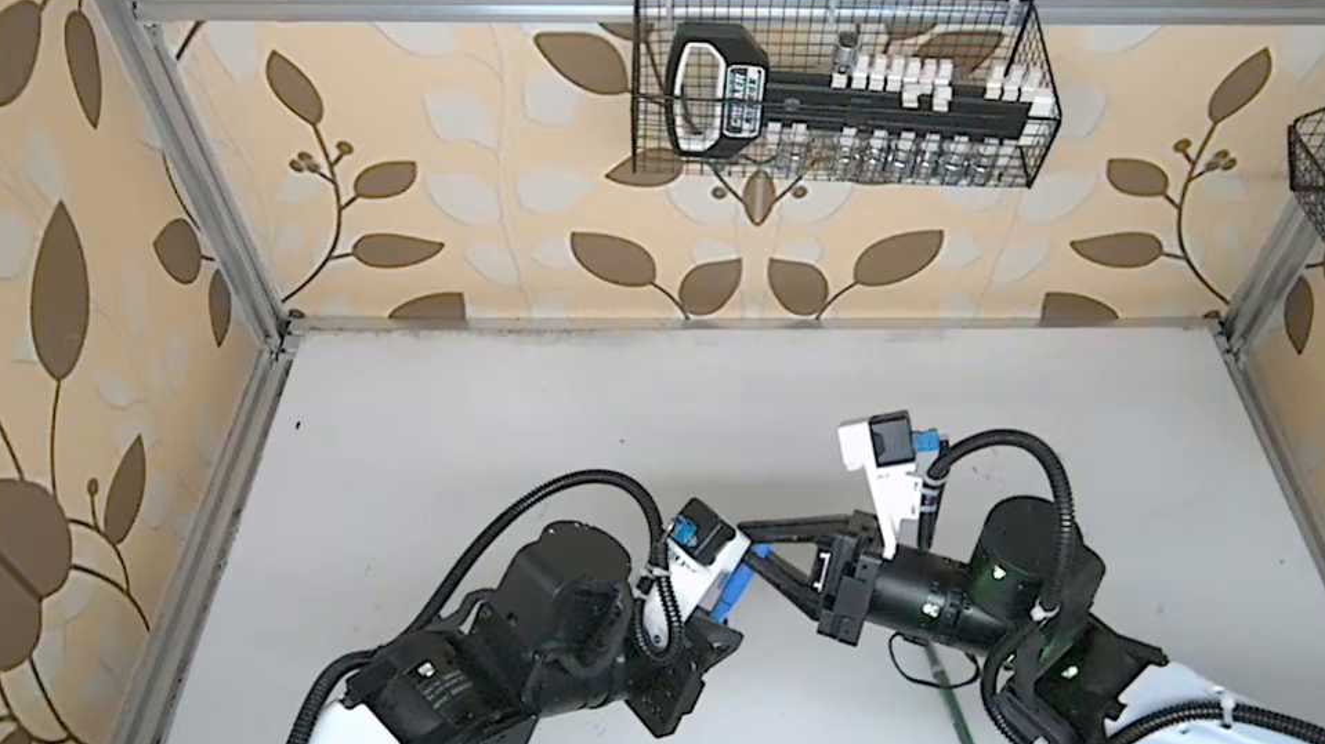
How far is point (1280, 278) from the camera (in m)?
1.176
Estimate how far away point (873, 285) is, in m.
1.216
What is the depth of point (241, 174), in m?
1.100
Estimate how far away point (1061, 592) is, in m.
0.561
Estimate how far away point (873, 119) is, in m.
0.850
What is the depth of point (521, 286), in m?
1.223
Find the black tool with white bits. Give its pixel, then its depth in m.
(907, 87), 0.832 m
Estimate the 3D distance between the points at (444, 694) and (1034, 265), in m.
0.910
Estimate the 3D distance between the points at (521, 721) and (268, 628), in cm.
53.7
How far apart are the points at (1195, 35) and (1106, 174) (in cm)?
16.8
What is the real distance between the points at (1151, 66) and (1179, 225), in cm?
22.5
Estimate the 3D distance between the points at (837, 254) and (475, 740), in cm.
79.7
